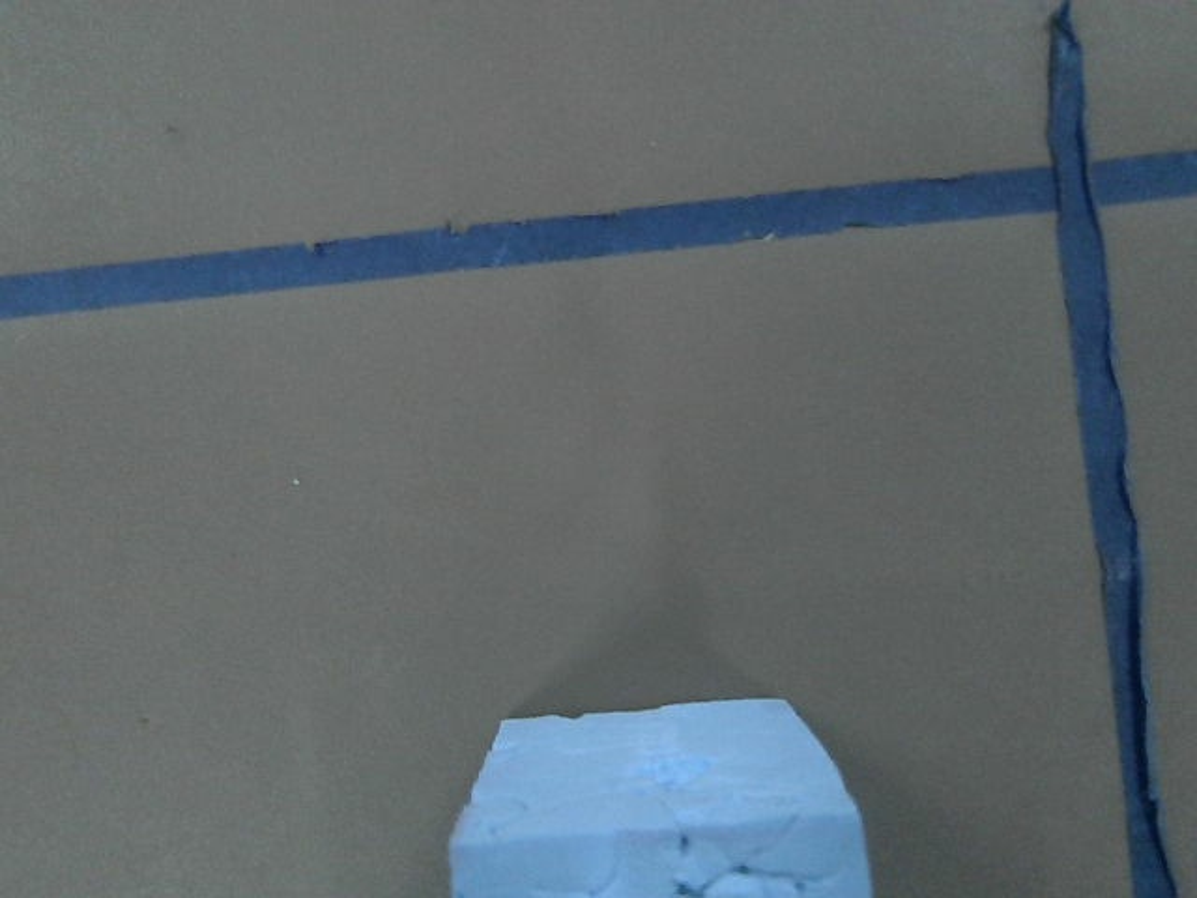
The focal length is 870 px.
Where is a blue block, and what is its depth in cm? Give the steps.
Position in the image: (713, 799)
Endpoints: (472, 798), (850, 798)
Span in pixels = 850 - 472 = 378 px
True span ≈ 6.1 cm
Distance from the camera = focal length · true span / span in pixels = 870 · 6.1 / 378 = 14.0 cm
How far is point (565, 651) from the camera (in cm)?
19.3
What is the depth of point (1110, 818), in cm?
18.7
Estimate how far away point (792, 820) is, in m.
0.13
